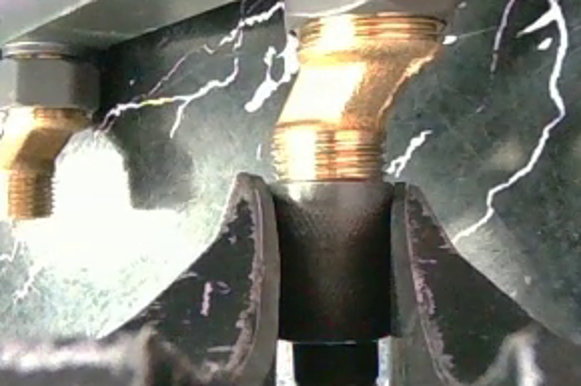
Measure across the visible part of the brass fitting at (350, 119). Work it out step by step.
Actual size: about 2.7 cm
Edges: (336, 179), (375, 16)
Size in pixels = sqrt((375 - 336)^2 + (179 - 16)^2) = 168 px
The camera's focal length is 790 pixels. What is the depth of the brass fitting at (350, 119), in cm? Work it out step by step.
Depth = focal length * actual size / size in pixels = 790 * 2.7 / 168 = 12.7 cm
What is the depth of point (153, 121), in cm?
23.4
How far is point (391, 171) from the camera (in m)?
0.183
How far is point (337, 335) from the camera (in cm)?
12.0
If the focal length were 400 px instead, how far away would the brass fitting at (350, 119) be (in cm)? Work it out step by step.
Depth = focal length * actual size / size in pixels = 400 * 2.7 / 168 = 6.4 cm
